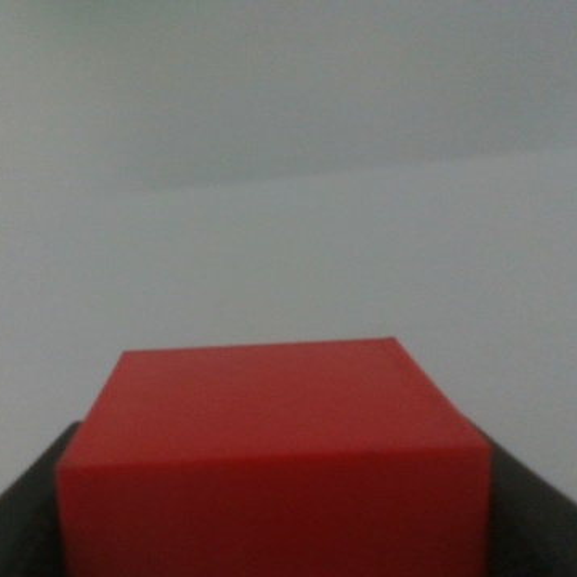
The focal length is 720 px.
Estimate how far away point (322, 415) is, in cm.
11.3
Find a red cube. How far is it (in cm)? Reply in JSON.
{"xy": [268, 459], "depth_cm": 9.5}
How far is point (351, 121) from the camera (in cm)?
22.9
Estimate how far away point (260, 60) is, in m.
0.226
